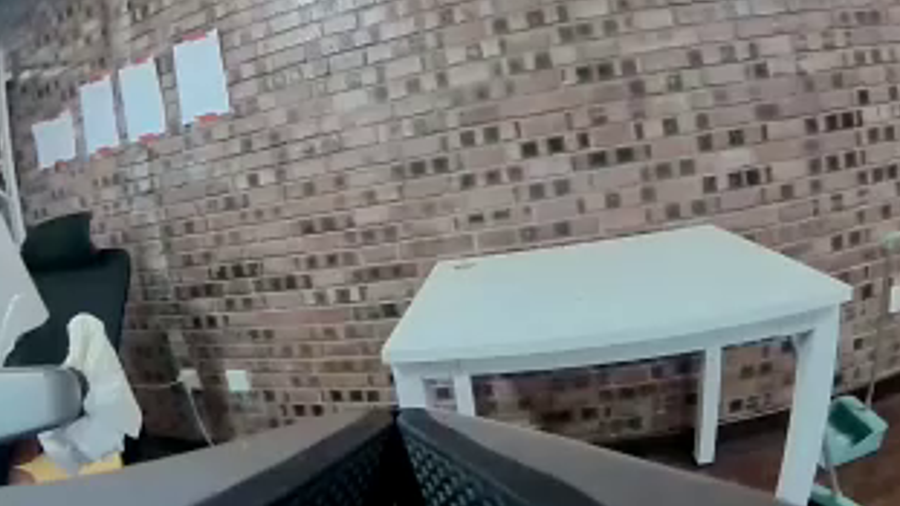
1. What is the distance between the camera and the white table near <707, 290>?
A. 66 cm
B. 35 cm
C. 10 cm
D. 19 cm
A
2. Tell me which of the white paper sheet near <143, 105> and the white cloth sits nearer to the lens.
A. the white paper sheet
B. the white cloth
B
